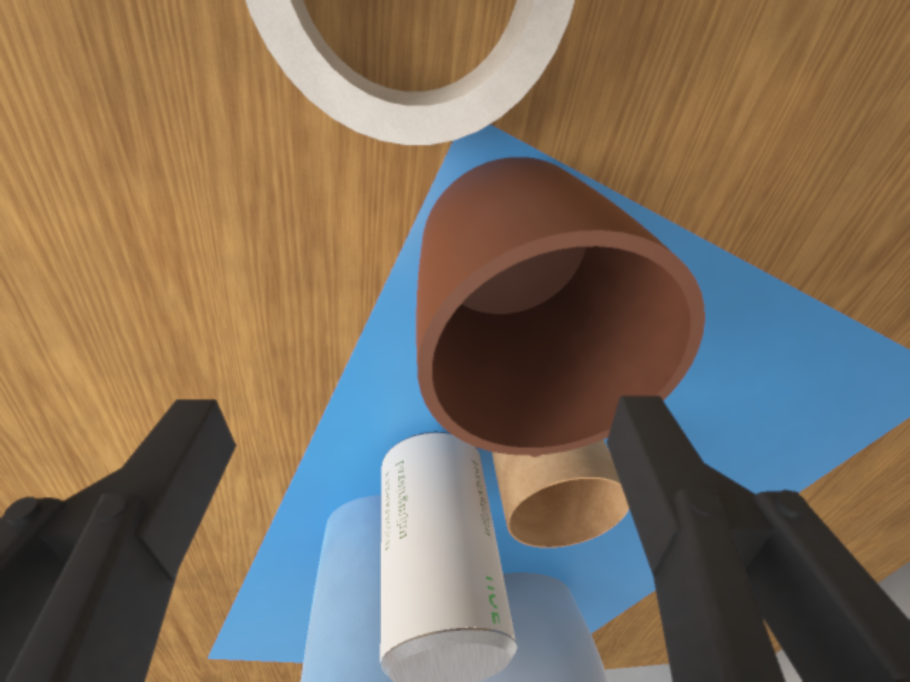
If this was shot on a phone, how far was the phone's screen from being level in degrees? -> 39
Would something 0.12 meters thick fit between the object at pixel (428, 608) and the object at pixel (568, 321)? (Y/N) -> N
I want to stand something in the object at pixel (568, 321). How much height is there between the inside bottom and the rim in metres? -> 0.08
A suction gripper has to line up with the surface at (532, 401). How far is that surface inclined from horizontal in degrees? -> 87
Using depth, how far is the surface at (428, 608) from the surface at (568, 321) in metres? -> 0.15
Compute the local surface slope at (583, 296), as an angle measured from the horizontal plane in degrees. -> 84
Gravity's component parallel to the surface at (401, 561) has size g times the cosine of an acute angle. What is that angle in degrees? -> 0
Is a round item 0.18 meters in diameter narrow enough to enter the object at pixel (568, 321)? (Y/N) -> N
